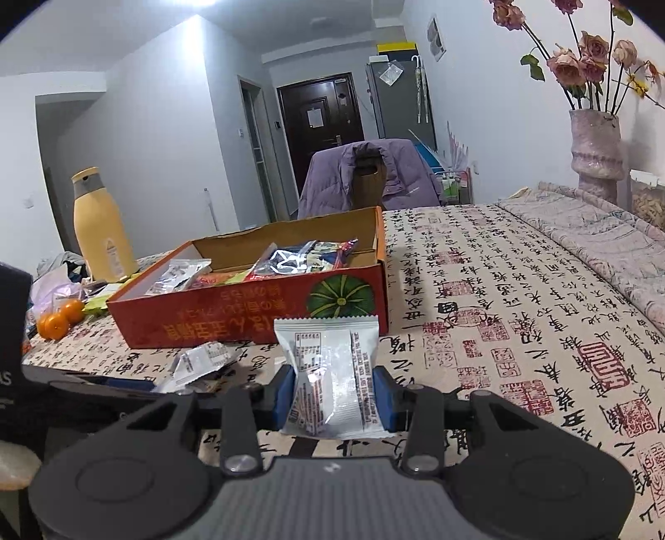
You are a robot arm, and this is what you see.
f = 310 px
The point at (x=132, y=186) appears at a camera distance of 8.8 ft.
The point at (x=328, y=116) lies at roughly 13.6 ft from the camera.
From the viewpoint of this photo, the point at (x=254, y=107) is 11.4 ft away.
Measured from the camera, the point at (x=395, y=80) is 7.9 ft away.
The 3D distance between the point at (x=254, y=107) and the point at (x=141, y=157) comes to 5.7 ft.
